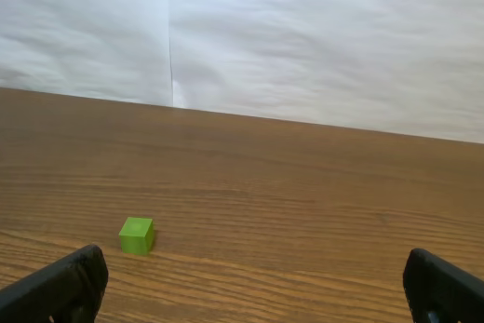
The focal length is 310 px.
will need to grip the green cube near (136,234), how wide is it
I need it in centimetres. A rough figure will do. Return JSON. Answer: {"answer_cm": 3}
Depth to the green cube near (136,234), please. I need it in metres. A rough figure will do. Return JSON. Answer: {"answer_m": 0.31}
